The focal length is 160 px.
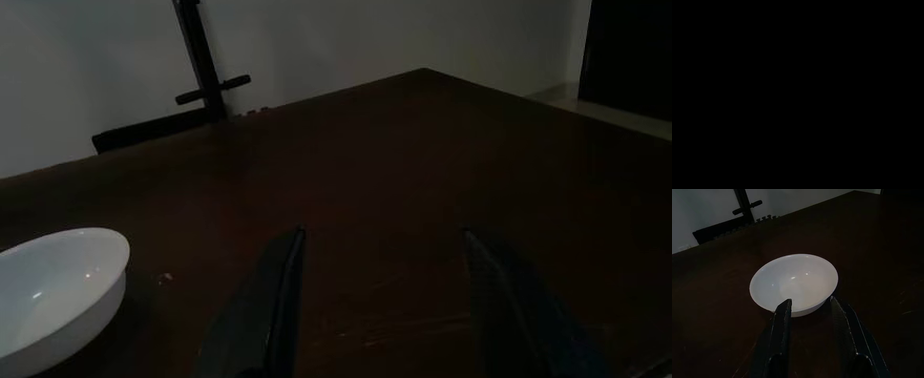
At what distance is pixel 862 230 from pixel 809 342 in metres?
0.344

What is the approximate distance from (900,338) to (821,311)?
10.5 cm

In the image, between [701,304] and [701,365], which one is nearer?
[701,365]

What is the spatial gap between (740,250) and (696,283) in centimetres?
14.6

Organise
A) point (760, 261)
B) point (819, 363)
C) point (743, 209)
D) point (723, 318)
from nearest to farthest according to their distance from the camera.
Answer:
point (819, 363), point (723, 318), point (760, 261), point (743, 209)

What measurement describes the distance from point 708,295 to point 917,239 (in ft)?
1.496

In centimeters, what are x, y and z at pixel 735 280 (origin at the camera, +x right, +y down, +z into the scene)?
(-13.4, -0.5, 33.9)

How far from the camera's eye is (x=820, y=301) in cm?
22.0

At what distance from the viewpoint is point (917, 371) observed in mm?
167

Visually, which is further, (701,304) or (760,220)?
(760,220)

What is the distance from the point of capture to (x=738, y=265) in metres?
0.386

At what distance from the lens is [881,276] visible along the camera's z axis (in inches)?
10.99

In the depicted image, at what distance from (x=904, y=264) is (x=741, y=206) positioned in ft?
3.611

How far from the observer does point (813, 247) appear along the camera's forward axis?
39.8cm

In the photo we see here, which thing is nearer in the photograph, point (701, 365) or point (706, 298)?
point (701, 365)

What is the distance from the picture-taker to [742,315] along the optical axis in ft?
0.851

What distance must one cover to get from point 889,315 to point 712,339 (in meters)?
0.255

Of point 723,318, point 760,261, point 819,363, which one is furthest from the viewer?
point 760,261

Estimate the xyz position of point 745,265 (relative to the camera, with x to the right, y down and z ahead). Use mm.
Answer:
(-126, -41, 380)

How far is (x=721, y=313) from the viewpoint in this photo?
10.61 inches

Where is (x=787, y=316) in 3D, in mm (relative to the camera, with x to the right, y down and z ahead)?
(-6, 18, 86)

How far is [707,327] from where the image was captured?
25.0 centimetres

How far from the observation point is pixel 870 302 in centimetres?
24.2
